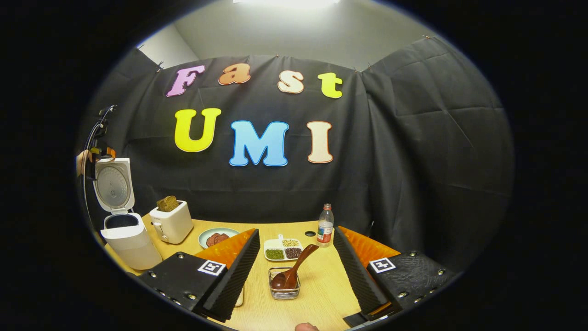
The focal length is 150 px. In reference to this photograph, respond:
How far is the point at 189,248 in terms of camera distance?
0.39m

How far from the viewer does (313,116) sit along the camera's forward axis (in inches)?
36.11

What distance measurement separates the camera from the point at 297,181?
35.10 inches

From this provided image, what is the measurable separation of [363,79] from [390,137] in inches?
29.32

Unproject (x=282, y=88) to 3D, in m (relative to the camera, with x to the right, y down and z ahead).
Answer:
(-0.091, -0.616, 0.875)

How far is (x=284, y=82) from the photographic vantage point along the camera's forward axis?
0.88 meters

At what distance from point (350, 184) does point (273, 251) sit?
0.67 m

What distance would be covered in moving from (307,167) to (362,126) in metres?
0.52

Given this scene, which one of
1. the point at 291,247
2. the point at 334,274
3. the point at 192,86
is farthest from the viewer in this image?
the point at 192,86

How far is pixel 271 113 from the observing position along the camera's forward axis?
0.86 m

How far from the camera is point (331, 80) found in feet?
3.13

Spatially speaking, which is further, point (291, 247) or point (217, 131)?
point (217, 131)

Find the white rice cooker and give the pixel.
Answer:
[131, 241]

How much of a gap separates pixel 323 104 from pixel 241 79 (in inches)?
24.57

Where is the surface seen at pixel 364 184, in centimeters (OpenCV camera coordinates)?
(45.1, 12.0, 88.0)

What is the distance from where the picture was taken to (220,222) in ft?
2.24

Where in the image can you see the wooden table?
(321,294)

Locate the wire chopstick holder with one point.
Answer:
[285,292]

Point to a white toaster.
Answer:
[172, 223]

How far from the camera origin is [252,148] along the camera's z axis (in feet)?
2.73

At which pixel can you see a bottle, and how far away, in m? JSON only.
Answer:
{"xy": [325, 225], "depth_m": 0.519}

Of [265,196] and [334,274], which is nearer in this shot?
[334,274]

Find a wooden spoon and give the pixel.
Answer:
(294, 269)
